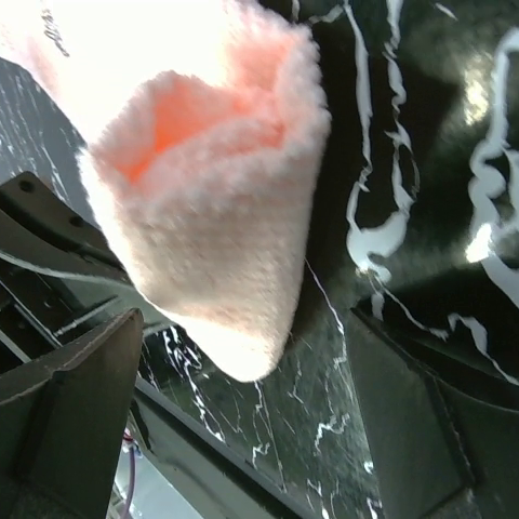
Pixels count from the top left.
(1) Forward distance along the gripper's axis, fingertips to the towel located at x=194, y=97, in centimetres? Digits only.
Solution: 4
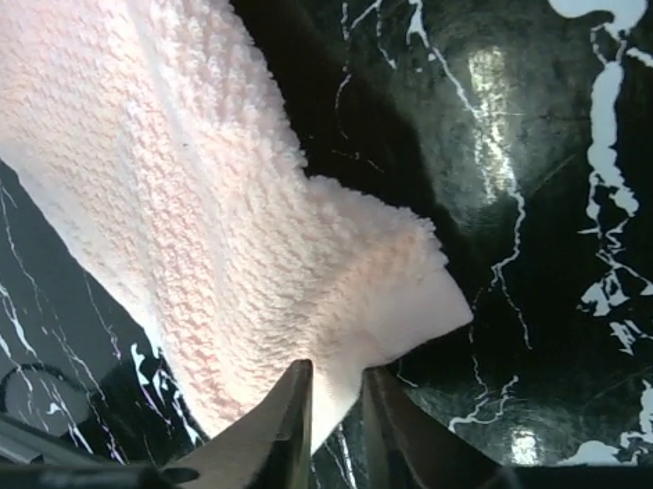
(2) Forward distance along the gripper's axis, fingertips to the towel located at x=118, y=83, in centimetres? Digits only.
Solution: 6
